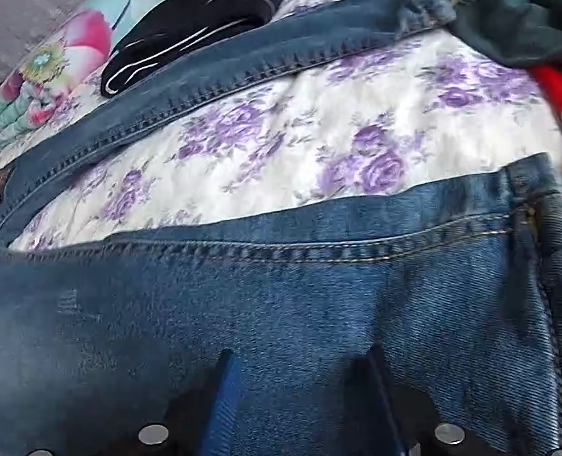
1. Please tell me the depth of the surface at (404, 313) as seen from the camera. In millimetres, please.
About 114 millimetres.
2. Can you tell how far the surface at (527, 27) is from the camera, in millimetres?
About 169 millimetres.
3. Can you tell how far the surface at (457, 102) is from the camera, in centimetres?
About 17.2 centimetres.
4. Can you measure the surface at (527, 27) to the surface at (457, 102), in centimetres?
About 7.3 centimetres.
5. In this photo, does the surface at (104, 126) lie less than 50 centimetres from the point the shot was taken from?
Yes.
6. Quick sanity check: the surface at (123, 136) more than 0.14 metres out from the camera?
Yes.
